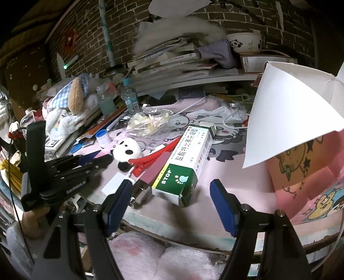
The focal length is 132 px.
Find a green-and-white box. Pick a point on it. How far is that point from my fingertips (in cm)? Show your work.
Where the fingertips would meet: at (173, 182), depth ≈ 12.9 cm
Green-and-white box: at (189, 159), depth ≈ 16.6 cm
Forward = object depth - fingertip depth = 16.6 - 12.9 = 3.7 cm
Right of the fingertips ≈ 2.1 cm
Down from the fingertips ≈ -1.9 cm
Straight-line distance = sqrt(forward^2 + right^2 + down^2) = sqrt(3.7^2 + 2.1^2 + (-1.9)^2) = 4.7 cm
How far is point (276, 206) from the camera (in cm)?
10.8
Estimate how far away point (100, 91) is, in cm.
33.5
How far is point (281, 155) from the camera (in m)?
0.118
